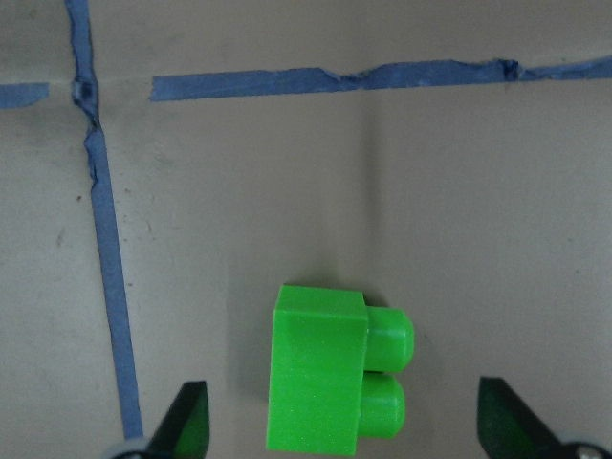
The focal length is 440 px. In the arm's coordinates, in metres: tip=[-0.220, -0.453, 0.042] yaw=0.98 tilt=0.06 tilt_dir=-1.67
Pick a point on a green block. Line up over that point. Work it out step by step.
Green block: at (329, 382)
Going straight down, the gripper lands at: (339, 368)
Offset right in the picture ≈ -0.004 m
Offset up in the picture ≈ -0.006 m
Picture right, in the arm's axes = (cos(yaw), sin(yaw)) = (cos(0.98), sin(0.98)) = (0.557, 0.830)
Picture up, in the arm's axes = (-sin(yaw), cos(yaw)) = (-0.830, 0.557)
Move = offset right * picture right + offset up * picture up = -0.004 * (0.557, 0.830) + (-0.006) * (-0.830, 0.557) = (0.003, -0.007) m
Target = tip + move = (-0.220, -0.453) + (0.003, -0.007) = (-0.217, -0.460) m
Distance to move = sqrt(0.003^2 + (-0.007)^2) = 0.008 m
Already lined up (within 0.02 m)? 0.008 < 0.02, so yes
